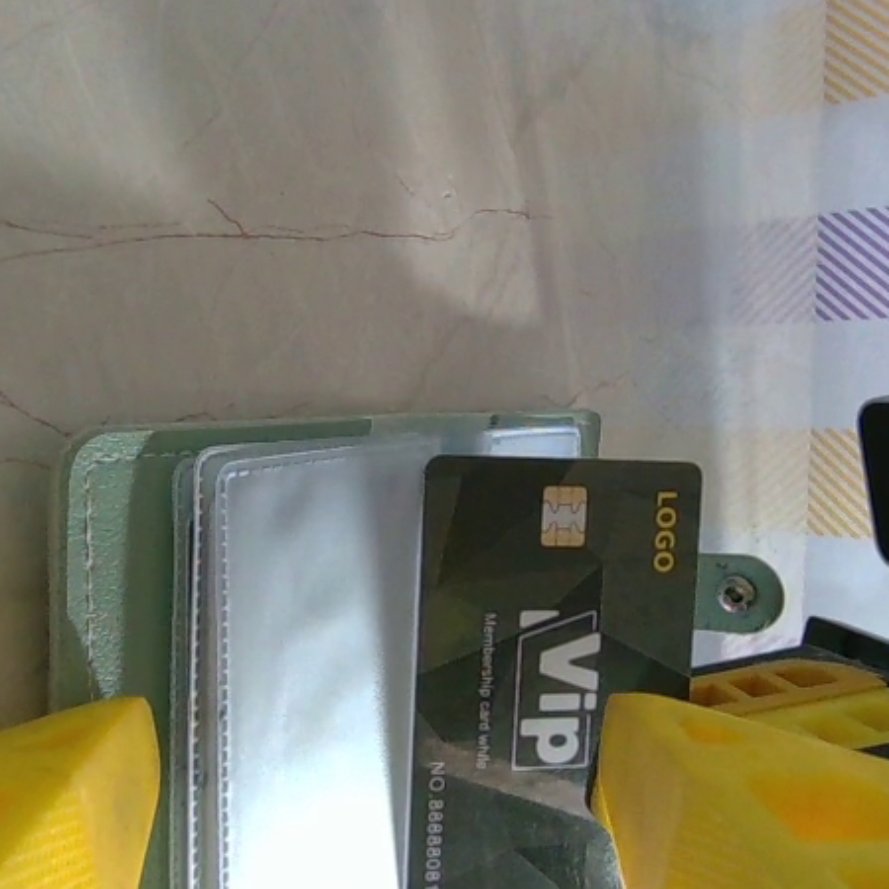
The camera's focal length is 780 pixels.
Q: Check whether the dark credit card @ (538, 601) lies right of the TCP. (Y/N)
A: Y
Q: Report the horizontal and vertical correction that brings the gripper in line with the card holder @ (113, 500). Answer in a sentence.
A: The gripper is lined up with the card holder once it moves 3.1 cm to the left and 2.6 cm up.
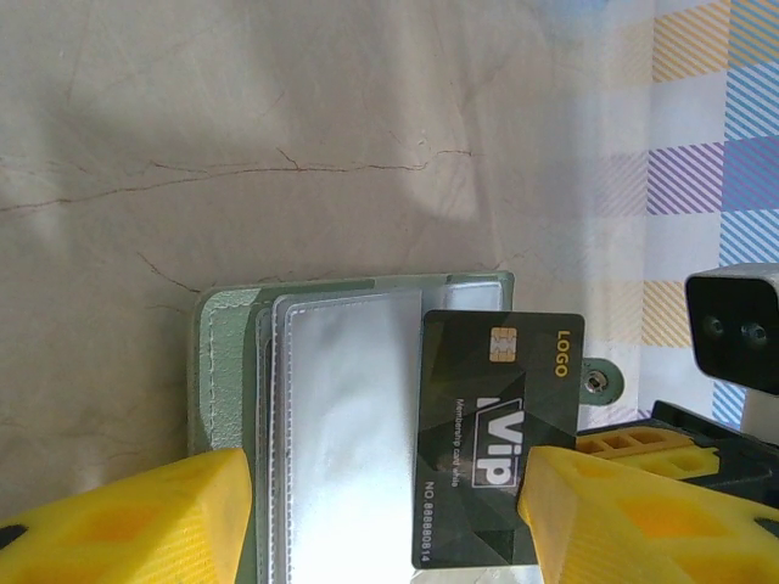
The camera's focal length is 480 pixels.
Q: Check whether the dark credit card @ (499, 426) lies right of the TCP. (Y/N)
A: Y
